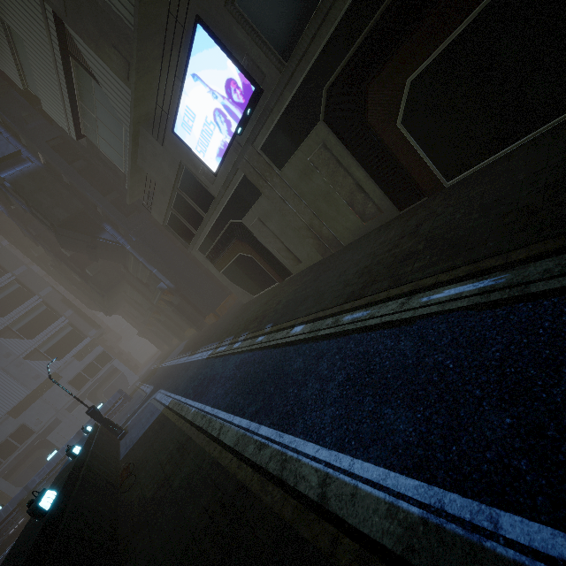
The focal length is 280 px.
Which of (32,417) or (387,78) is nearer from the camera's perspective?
(387,78)

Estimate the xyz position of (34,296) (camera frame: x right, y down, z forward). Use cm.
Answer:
(-4701, 259, 5344)

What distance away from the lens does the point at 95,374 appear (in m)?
55.0

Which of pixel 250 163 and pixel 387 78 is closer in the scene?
pixel 387 78

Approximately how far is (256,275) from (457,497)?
57.3ft

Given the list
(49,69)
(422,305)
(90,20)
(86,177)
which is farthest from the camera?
(86,177)

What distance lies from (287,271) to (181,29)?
1241 cm

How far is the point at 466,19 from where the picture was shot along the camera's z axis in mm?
6441

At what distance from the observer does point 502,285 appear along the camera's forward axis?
4363 mm

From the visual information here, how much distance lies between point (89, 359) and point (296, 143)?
61595 mm

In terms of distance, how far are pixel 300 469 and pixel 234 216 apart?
14.0 m

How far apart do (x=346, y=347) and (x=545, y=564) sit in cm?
444

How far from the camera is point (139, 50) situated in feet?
38.1

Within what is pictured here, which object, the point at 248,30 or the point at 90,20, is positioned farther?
the point at 90,20

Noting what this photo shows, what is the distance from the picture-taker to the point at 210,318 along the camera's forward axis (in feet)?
98.8

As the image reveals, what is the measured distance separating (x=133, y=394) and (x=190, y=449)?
36.3 m

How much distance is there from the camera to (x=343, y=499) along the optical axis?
12.1ft

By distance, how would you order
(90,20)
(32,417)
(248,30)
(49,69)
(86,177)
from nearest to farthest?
(248,30) → (90,20) → (49,69) → (86,177) → (32,417)

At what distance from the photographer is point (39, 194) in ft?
87.9

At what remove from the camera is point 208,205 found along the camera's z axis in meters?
17.4

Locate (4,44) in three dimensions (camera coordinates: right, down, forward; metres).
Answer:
(-17.12, -14.67, 17.42)

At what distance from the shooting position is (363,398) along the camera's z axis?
4793 mm

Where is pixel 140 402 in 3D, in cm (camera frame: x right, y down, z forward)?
(-1352, 1134, 2678)
